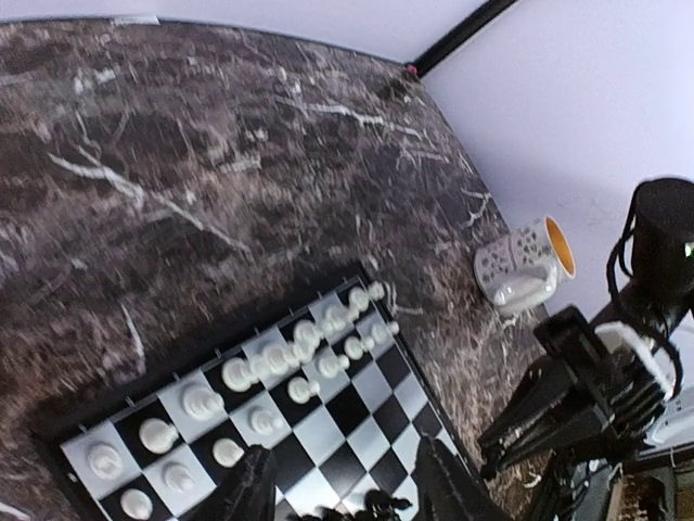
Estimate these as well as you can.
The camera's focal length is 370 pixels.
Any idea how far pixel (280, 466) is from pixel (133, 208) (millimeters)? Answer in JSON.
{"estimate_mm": 198}
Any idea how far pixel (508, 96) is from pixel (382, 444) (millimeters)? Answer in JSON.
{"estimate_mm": 671}
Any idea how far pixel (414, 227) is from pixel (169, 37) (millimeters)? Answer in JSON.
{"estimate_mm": 349}
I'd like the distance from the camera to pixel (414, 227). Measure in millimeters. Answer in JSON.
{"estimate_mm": 433}
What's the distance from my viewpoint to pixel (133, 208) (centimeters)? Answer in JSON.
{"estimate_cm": 23.2}
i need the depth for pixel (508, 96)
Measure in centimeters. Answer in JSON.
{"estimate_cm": 63.5}
